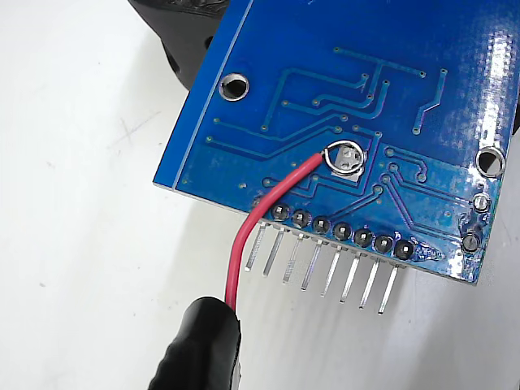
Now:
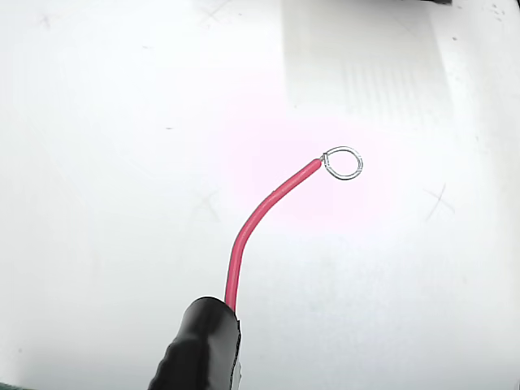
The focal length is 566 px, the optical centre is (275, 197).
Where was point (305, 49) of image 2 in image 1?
[215, 222]
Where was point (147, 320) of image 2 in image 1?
out of view
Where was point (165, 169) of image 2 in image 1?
[31, 333]
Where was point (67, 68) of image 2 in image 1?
out of view
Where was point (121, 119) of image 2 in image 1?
[8, 258]
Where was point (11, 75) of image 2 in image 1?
out of view
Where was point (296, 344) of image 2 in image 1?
out of view
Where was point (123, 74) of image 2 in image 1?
[22, 198]
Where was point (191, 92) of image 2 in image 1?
[73, 248]
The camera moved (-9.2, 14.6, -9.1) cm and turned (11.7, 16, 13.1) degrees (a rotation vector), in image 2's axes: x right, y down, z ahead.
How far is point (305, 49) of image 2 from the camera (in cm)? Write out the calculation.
In image 1: (215, 222)
Lens distortion: small
With the camera's turn undone = (215, 222) rotated by (-11.7, -16, -13.1) degrees = (64, 380)
Disparity in y = 380 - 49 = 331 px
Pixels from centre = 380 - 197 = 183 px
Depth = (focal length · move down - pixels from centre · move ahead) / disparity = (566 · 14.6 - 183 · (-9.1)) / 331 = (8263.6 - (-1665.3)) / 331 = 9928.9 / 331 = 30.0 cm
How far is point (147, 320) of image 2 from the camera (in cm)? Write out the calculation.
In image 1: out of view, so can't triangulate
Estimated depth ≈ 22.8 cm
